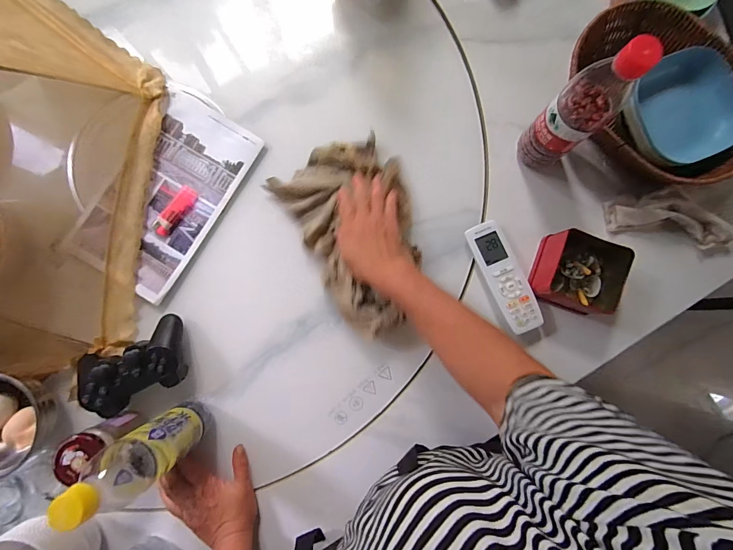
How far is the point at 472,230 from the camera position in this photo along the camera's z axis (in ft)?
1.608

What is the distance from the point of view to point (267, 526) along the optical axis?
470 mm

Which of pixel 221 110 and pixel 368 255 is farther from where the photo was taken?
pixel 221 110

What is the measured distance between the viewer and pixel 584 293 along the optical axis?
1.587 ft

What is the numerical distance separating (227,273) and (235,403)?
0.187 m

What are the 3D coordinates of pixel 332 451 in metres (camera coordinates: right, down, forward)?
(-0.048, 0.246, 0.478)

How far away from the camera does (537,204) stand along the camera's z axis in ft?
1.676

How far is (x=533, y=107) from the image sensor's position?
535 millimetres

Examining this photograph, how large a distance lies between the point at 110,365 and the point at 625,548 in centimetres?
53.8

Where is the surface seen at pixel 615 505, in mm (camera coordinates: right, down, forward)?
(127, 118, 175)

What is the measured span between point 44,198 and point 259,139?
433 mm

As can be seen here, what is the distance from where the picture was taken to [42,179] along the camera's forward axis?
0.605m

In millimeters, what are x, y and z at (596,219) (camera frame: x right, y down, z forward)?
(344, -83, 510)

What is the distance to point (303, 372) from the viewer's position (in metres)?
0.497

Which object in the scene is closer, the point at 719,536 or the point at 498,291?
the point at 719,536

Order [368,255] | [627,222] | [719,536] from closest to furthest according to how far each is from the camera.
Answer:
[719,536] → [368,255] → [627,222]

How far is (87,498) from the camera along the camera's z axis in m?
0.286

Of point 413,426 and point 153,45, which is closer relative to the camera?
point 413,426

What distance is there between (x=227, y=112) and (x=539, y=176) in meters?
0.482

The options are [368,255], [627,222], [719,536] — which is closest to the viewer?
[719,536]

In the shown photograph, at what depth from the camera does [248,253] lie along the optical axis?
1.657 ft

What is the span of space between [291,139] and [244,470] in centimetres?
48.0

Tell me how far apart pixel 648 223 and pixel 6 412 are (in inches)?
36.49
